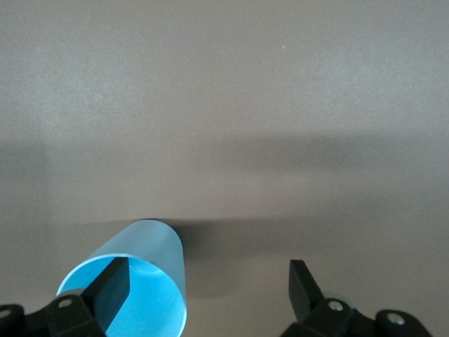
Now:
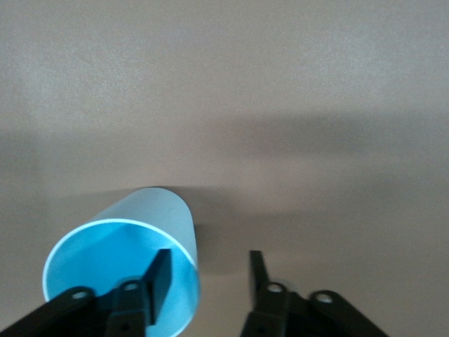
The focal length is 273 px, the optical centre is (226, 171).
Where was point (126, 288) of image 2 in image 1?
on the gripper
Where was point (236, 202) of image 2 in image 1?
[221, 233]
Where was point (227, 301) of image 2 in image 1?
[211, 322]
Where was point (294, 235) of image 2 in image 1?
[272, 264]
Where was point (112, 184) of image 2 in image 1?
[113, 215]
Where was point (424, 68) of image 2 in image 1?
[382, 125]
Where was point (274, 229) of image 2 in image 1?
[254, 258]
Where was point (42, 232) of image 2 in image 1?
[47, 256]
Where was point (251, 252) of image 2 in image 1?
on the gripper
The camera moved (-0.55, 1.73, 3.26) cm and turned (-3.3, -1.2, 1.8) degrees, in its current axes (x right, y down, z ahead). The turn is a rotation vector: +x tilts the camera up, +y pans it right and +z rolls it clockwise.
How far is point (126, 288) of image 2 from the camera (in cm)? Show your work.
In image 1: it moves with the camera, so can't triangulate
Depth by eye ≈ 11.5 cm
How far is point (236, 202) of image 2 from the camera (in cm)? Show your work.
In image 1: (221, 233)
Lens distortion: small
Corrected for the turn = (221, 233) rotated by (3.3, 1.2, -1.8) degrees = (228, 217)
Shift in y = 217 − 202 = 15 px
Pixels from centre = 217 − 171 = 46 px
Depth = (focal length × move down − pixels from centre × move ahead) / shift = (273 × 1.73 − 46 × 3.26) / 15 = (472.29 − 149.96) / 15 = 322.33 / 15 = 21.5 cm
